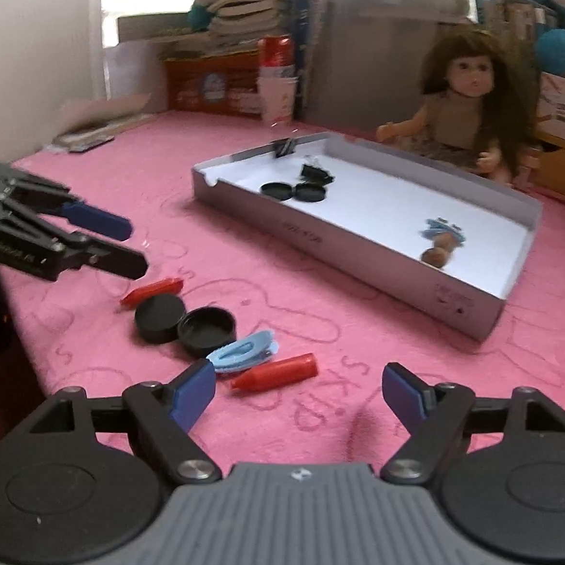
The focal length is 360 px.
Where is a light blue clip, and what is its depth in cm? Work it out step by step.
Position in the image: (241, 353)
Edges: (237, 340), (250, 367)
Apparent size = sqrt((250 - 237)^2 + (367 - 340)^2) = 30 px
Actual size: about 1.6 cm
Distance = focal length * actual size / apparent size = 360 * 1.6 / 30 = 19.2 cm
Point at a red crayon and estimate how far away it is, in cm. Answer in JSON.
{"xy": [278, 373], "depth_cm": 17.7}
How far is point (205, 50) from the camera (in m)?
0.70
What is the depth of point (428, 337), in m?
0.21
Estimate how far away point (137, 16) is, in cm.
67.4
